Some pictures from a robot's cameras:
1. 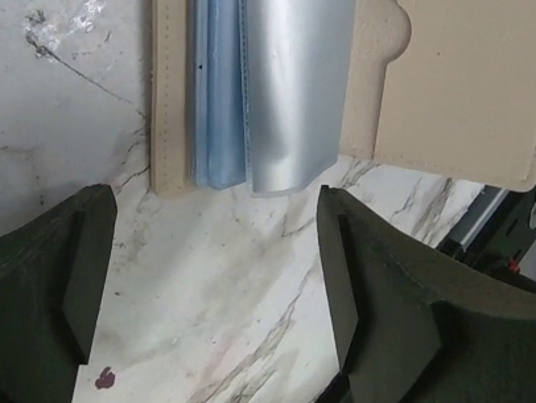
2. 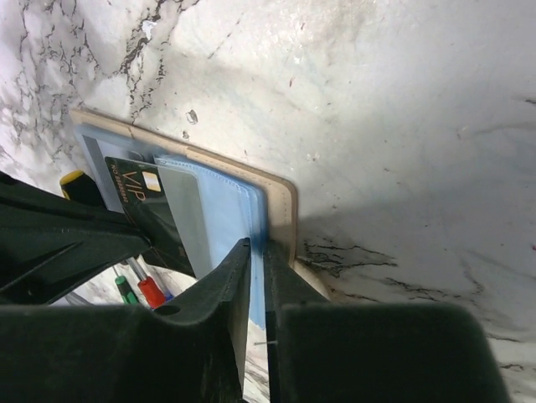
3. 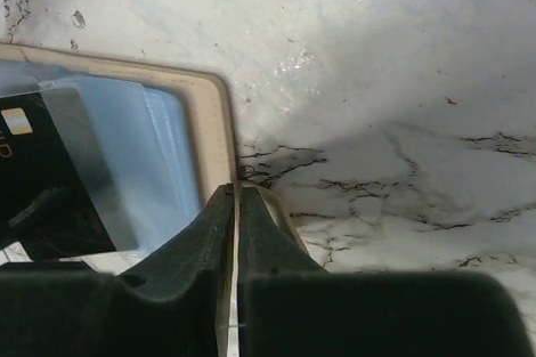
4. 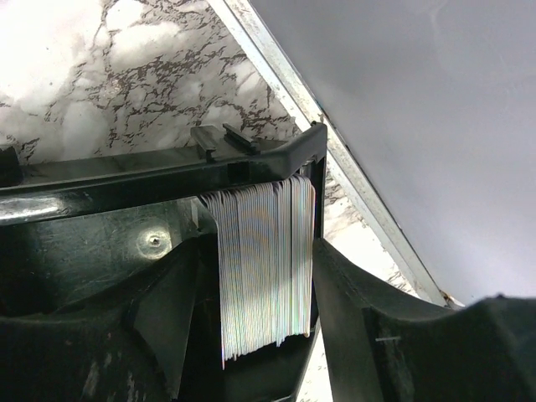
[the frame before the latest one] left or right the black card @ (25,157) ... left
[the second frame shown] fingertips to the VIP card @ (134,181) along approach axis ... 4.1 cm
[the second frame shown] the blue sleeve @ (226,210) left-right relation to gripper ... left
